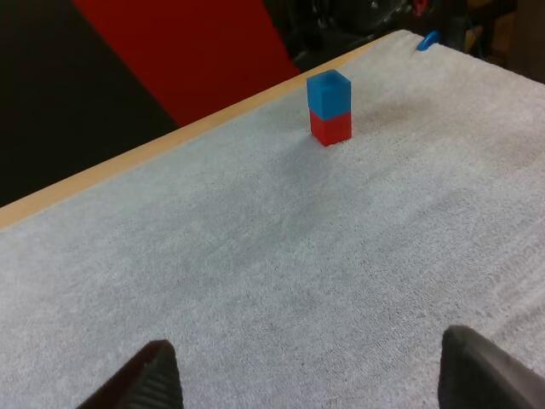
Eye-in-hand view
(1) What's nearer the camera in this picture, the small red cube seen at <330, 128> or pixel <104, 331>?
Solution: Pixel <104, 331>
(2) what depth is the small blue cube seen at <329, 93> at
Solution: 58.5 centimeters
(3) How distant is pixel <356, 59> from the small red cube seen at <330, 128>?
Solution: 23.0 centimeters
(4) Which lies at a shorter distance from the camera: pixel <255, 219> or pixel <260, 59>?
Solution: Pixel <255, 219>
